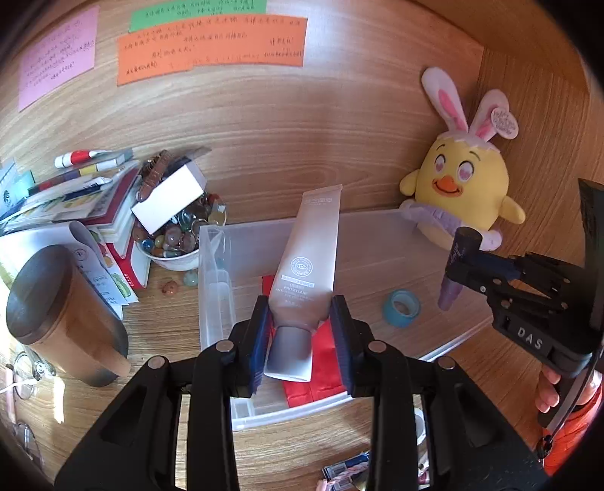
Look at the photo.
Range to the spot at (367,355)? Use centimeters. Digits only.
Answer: 7.2
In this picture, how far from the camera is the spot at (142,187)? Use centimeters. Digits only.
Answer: 16.1
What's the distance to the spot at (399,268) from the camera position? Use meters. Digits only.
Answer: 0.285
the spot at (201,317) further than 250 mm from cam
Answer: No.
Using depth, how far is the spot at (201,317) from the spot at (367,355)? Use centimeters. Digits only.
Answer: 10.5
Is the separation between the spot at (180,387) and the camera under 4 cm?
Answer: No.
